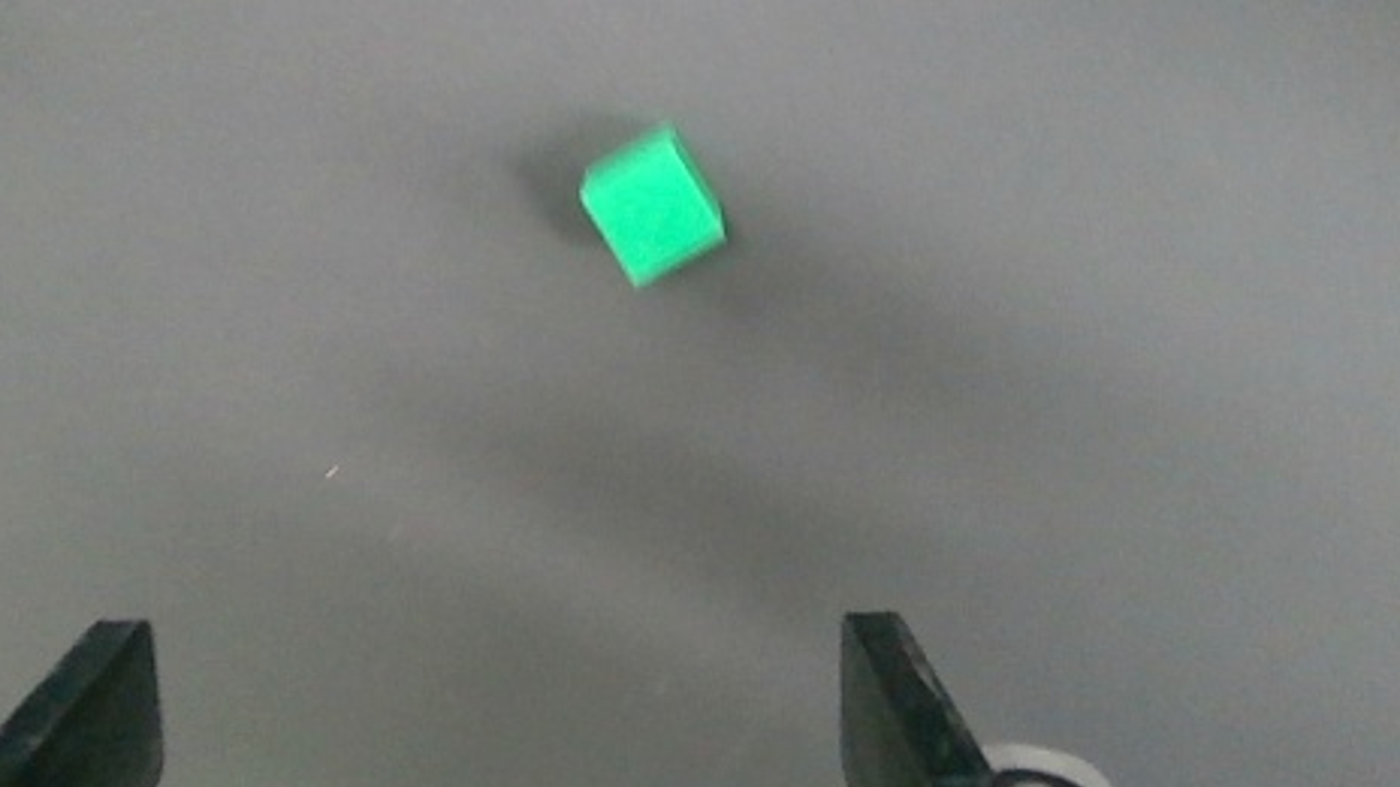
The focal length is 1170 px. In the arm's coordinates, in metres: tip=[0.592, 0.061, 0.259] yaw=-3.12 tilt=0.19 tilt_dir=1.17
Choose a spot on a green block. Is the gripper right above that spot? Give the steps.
Green block: pixel (650, 206)
Spot straight below the gripper: (604, 236)
Offset right in the picture ≈ 0.017 m
Offset up in the picture ≈ 0.016 m
Picture right, in the arm's axes = (cos(yaw), sin(yaw)) = (cos(-3.12), sin(-3.12)) = (-1.000, -0.022)
Picture up, in the arm's axes = (-sin(yaw), cos(yaw)) = (0.022, -1.000)
Move = offset right × picture right + offset up × picture up = 0.017 × (-1.000, -0.022) + 0.016 × (0.022, -1.000) = (-0.017, -0.016) m
New position = tip + move = (0.592, 0.061) + (-0.017, -0.016) = (0.575, 0.045) m
Distance to move = √((-0.017)² + (-0.016)²) = 0.023 m
Lined up (within 0.02 m)? 0.023 ≥ 0.02, so no
